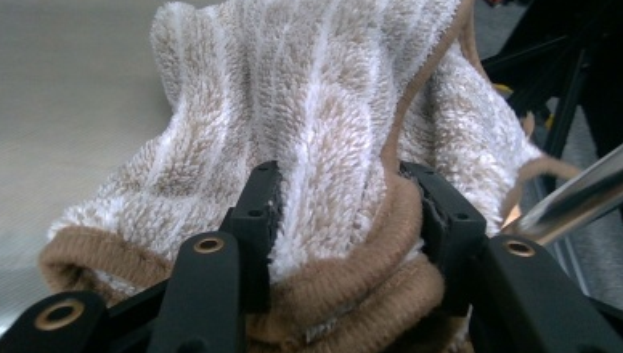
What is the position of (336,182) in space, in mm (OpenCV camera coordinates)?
(6, 1, 82)

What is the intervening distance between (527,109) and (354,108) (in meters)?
1.284

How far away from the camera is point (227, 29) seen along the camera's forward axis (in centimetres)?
13.0

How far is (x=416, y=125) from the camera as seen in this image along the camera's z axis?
12.3cm

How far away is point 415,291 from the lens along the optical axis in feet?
0.243

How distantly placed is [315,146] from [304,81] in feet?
0.069

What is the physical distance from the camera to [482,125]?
125 millimetres

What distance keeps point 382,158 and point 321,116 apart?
0.019m

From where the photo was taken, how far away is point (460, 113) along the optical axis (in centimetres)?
12.6

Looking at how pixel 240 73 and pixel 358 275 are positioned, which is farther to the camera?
pixel 240 73

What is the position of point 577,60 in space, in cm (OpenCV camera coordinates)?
(74.3, -32.6, 96.3)

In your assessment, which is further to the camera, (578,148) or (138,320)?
(578,148)

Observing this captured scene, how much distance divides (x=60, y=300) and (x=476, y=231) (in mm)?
79

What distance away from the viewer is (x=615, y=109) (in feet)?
3.241

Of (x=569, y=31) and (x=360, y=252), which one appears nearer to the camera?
(x=360, y=252)

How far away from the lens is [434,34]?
0.320 feet

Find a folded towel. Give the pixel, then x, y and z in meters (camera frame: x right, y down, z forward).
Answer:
(328, 146), at (0.004, -0.007, 0.086)

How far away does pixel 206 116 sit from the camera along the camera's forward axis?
0.375 feet
